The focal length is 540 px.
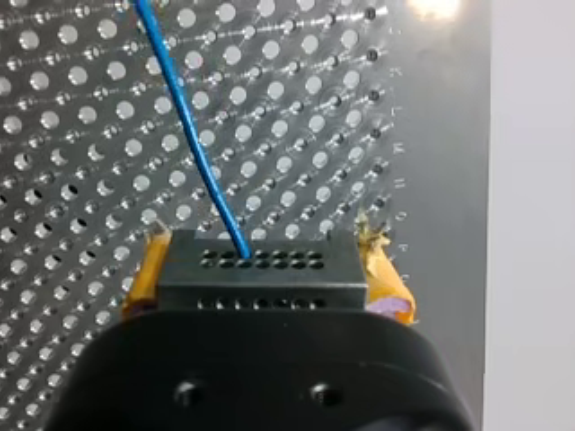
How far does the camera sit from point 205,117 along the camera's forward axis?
1.048 ft

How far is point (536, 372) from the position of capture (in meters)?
0.41

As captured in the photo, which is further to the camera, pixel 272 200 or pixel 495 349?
pixel 495 349

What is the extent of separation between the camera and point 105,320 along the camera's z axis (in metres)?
0.36

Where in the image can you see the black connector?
(254, 290)

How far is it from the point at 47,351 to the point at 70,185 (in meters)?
0.12

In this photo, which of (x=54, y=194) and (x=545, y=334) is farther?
(x=545, y=334)

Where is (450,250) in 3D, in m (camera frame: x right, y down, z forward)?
(0.105, 0.023, 0.356)

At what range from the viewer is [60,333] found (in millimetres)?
358

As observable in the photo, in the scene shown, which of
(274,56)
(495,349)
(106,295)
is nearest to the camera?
(274,56)

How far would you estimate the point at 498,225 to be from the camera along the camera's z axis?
0.37 m

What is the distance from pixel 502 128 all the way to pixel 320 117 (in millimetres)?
121

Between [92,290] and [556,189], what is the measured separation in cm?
31.5

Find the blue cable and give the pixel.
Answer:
[191, 135]

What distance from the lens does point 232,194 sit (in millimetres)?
335

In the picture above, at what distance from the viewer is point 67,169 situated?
0.32m

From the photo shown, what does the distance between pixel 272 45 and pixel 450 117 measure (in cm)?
11.3

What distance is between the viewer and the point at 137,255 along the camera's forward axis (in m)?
0.34

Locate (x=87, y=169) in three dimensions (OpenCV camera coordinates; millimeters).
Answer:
(-122, -28, 327)
